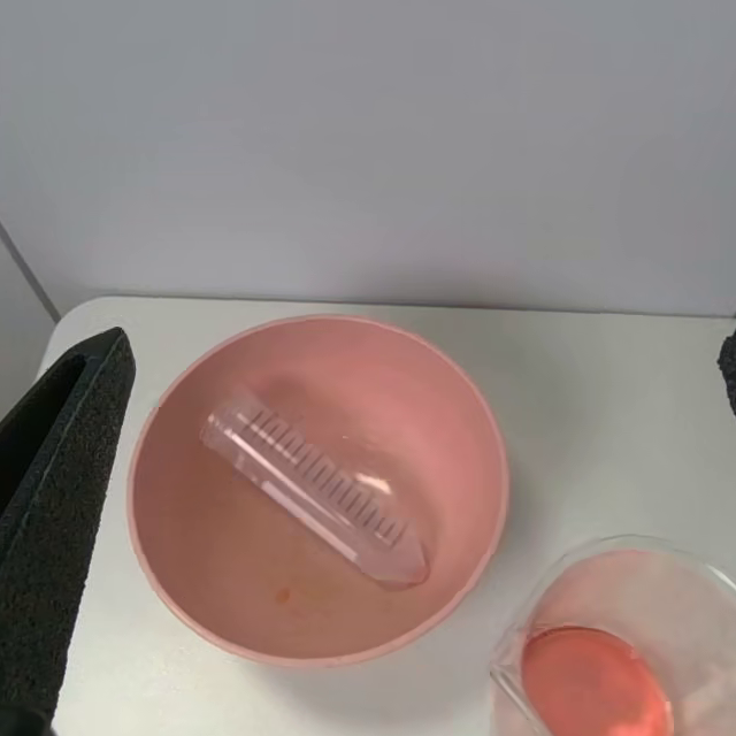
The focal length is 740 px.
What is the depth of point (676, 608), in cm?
29.4
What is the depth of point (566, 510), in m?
0.360
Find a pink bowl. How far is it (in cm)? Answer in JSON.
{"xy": [274, 599], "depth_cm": 32.7}
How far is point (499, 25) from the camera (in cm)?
27.7
